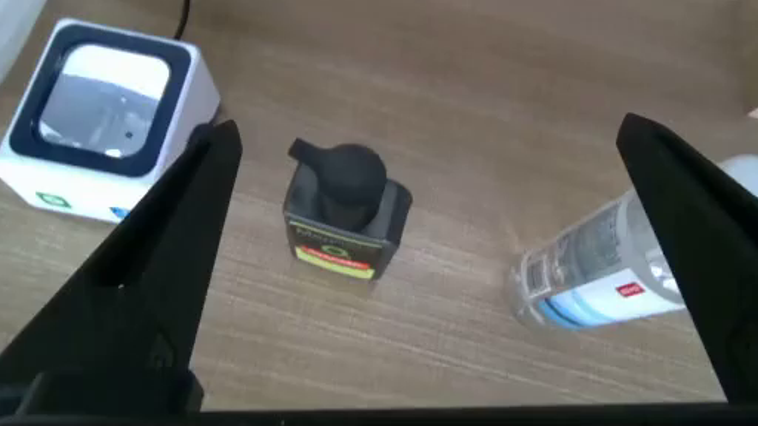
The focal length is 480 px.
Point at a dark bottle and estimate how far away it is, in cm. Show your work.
Location: (347, 209)
Edges: (284, 205), (405, 215)
Size in the image = √((405 - 284)² + (215 - 205)²) = 121 px
Physical size ≈ 6.3 cm
Depth = focal length × physical size / size in the image = 480 × 6.3 / 121 = 25.0 cm
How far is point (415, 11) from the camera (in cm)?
44.5
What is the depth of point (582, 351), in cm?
33.4
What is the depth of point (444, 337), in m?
0.326
